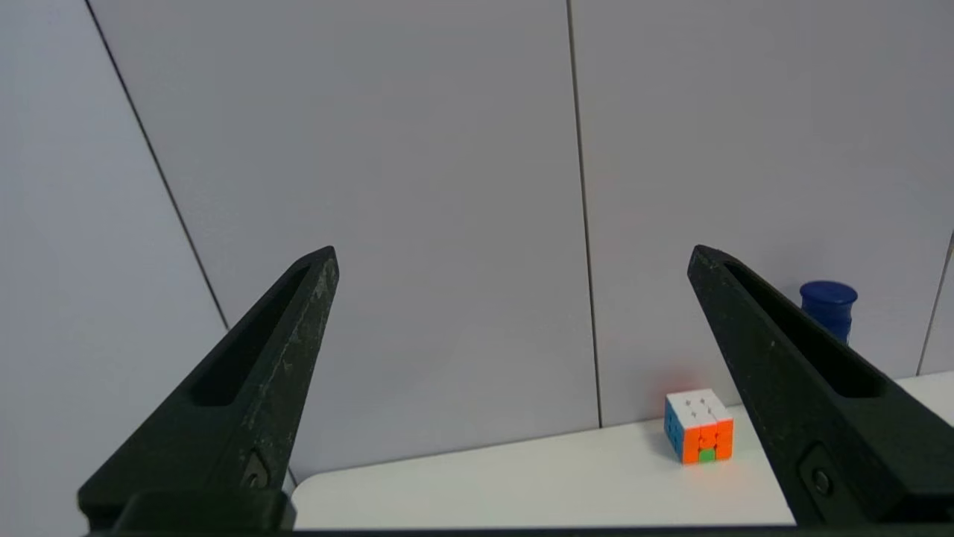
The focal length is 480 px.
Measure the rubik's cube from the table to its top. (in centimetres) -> 5.5
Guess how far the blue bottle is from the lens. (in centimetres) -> 48.9
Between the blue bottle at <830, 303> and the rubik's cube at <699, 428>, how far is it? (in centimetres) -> 18.6
